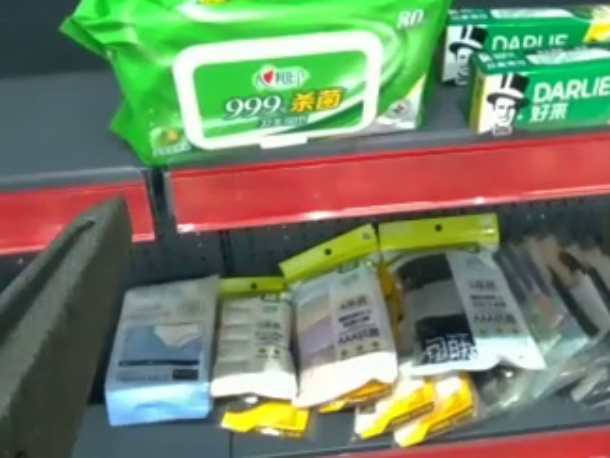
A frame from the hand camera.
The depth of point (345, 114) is 36.4 cm.
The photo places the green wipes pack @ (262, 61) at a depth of 32.7 cm.
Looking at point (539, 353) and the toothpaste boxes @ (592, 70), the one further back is point (539, 353).
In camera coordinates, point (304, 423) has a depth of 71.4 cm.
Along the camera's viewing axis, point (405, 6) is 32.7 cm out.
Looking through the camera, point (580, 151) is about 40.3 cm away.
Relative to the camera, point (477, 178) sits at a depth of 39.8 cm.
